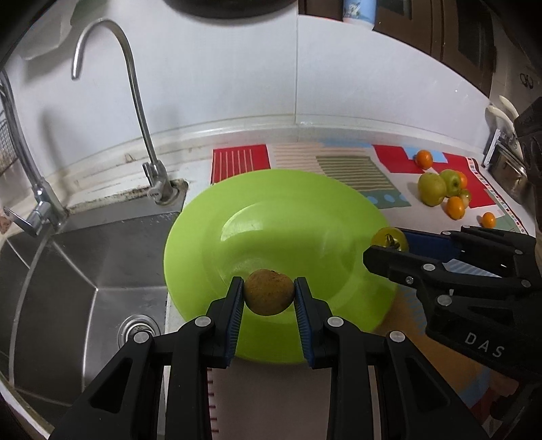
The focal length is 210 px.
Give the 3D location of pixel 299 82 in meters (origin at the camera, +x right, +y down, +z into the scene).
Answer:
(0.051, -0.240, 0.273)

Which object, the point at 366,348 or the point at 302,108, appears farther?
the point at 302,108

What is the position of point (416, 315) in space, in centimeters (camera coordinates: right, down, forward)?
(13.3, 7.7, 14.1)

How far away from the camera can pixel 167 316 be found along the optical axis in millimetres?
151

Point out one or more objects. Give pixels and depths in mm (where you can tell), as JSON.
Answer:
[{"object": "steel sink", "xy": [84, 271]}, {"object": "brown fruit", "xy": [269, 292], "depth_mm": 103}, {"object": "green plate", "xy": [271, 210], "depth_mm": 229}, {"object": "curved tap", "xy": [135, 102], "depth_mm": 174}]

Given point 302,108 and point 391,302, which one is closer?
point 391,302

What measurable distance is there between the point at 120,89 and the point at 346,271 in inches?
16.34

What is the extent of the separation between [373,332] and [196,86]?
382 millimetres

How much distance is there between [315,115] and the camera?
0.321 metres

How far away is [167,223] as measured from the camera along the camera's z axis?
26.7 cm

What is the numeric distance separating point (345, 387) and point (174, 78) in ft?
1.241

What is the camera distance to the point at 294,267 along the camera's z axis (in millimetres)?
180

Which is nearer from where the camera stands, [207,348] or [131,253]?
[207,348]

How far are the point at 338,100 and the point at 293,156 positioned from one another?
0.462 ft

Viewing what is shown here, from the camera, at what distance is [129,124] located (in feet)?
0.881

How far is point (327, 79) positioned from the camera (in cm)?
27.1

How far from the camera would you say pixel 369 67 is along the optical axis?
0.252 meters

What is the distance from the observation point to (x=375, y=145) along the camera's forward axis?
0.347m
